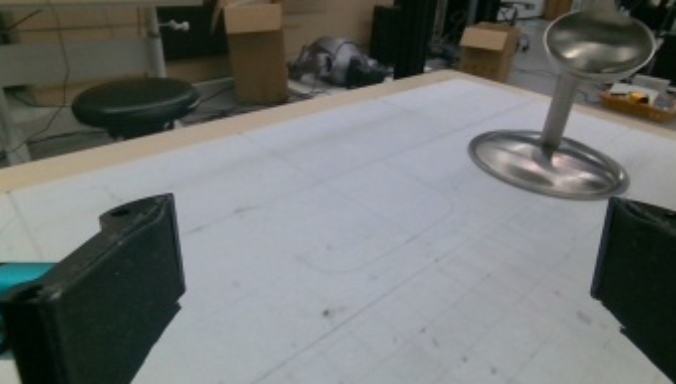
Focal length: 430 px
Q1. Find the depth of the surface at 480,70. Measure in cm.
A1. 289.3 cm

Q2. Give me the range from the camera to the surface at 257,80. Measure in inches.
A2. 91.9 in

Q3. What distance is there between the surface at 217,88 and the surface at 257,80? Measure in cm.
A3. 43.0 cm

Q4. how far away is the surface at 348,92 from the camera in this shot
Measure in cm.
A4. 64.6 cm

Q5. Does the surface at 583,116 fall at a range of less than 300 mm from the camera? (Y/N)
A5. N

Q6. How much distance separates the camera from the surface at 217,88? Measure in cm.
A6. 264.1 cm

